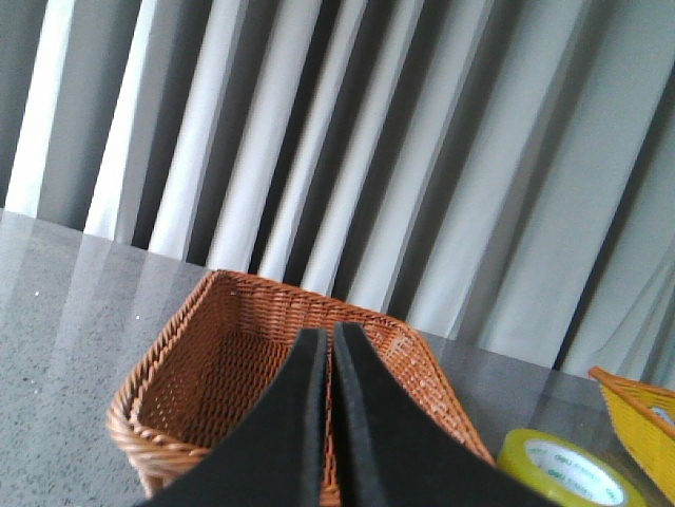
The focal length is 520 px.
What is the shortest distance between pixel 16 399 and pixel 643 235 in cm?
81.2

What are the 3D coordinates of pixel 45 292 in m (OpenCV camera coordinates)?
(-0.305, 0.065, 0.543)

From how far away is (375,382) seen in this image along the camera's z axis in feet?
0.28

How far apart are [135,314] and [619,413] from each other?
569 millimetres

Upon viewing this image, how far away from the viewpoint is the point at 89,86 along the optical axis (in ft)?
2.48

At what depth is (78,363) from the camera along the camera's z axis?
0.43 m

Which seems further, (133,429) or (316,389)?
(133,429)

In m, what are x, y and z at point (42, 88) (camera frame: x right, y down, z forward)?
(-0.417, -0.200, 0.736)

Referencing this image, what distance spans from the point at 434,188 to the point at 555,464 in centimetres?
42.5

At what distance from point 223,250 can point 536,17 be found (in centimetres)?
56.8

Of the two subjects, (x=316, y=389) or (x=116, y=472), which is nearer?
(x=316, y=389)

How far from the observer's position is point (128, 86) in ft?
2.42

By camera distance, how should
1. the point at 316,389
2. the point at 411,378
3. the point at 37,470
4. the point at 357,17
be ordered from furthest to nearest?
the point at 357,17 > the point at 411,378 > the point at 37,470 > the point at 316,389

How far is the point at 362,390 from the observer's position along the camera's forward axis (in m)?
0.08

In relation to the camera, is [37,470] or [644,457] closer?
[37,470]

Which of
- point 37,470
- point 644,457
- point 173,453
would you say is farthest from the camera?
point 644,457

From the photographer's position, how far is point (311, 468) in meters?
0.07

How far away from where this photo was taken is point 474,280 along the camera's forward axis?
2.626 feet

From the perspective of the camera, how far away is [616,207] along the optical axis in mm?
780

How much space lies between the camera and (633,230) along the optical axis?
2.589 ft

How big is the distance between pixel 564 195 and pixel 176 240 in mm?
591

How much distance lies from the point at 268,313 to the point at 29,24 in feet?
1.85

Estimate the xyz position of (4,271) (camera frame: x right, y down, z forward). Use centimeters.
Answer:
(-35.9, 4.5, 56.1)
